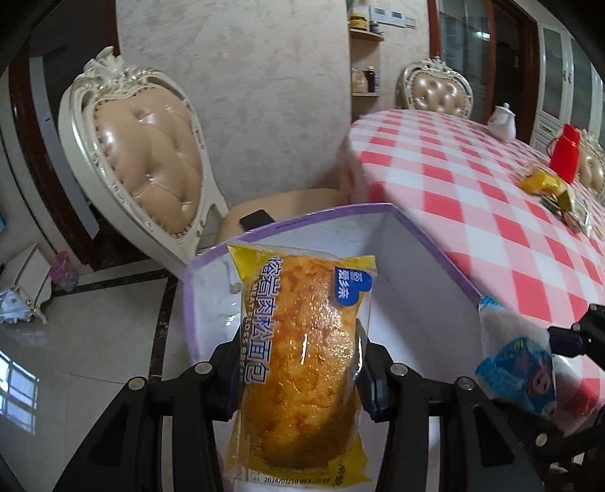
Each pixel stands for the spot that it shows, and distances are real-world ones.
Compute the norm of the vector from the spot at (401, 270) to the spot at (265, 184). 102 centimetres
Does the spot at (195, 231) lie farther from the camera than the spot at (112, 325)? No
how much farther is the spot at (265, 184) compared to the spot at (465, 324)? 99 centimetres
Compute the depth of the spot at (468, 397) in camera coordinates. 5 centimetres
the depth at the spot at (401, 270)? 29 centimetres
